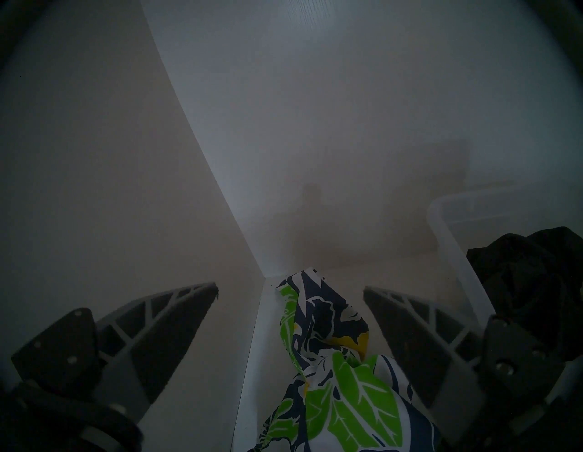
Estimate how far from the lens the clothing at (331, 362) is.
Close to 204 mm.
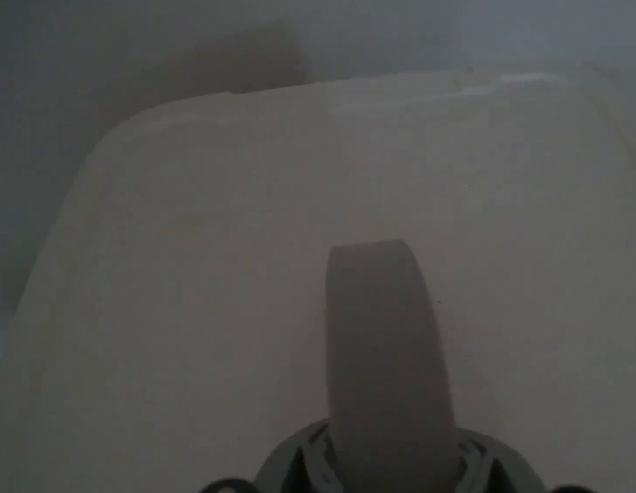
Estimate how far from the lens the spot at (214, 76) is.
Close to 342 mm.
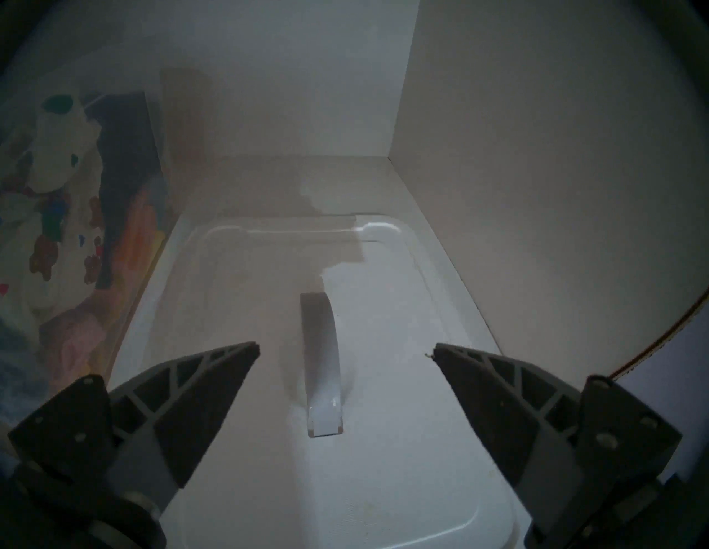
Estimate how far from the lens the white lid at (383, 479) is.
Close to 177 mm.
